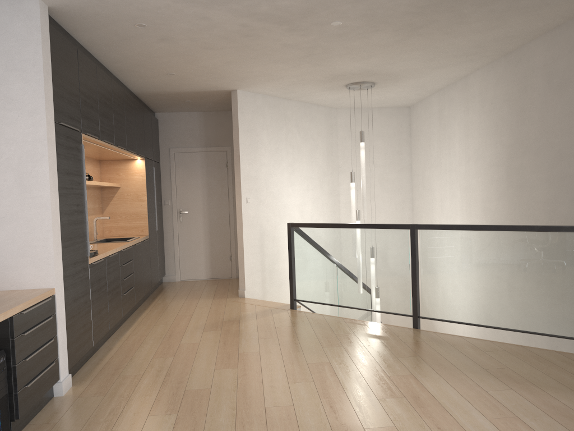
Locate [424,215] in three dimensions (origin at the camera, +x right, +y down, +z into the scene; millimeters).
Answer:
(2145, 4, 7748)

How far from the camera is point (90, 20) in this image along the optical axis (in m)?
3.77

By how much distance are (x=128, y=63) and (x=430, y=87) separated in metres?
3.96

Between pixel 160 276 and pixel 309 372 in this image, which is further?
pixel 160 276

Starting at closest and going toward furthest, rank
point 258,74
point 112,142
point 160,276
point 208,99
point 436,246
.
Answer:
point 436,246 < point 112,142 < point 258,74 < point 208,99 < point 160,276

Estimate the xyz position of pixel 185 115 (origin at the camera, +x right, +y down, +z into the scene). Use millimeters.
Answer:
(-1622, -1586, 7924)

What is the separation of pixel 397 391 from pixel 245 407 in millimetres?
1003

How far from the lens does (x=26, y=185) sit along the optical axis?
3361 mm

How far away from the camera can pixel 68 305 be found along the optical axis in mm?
3632

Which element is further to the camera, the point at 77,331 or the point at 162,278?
the point at 162,278

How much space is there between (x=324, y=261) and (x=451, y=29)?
2.60 metres

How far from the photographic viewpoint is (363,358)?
397cm

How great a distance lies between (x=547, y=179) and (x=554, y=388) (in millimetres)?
2078

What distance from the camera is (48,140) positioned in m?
3.38

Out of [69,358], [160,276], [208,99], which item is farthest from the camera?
[160,276]

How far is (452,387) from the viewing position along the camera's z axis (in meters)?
3.32

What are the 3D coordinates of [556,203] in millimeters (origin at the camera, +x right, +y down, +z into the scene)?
(2415, -108, 4457)

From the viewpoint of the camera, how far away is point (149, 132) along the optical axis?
709cm

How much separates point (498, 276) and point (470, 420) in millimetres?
1735

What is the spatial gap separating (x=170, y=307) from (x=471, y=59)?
4.48 metres

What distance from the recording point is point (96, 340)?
427 centimetres

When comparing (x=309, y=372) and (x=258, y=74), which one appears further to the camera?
(x=258, y=74)

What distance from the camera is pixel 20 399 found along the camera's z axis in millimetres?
2831
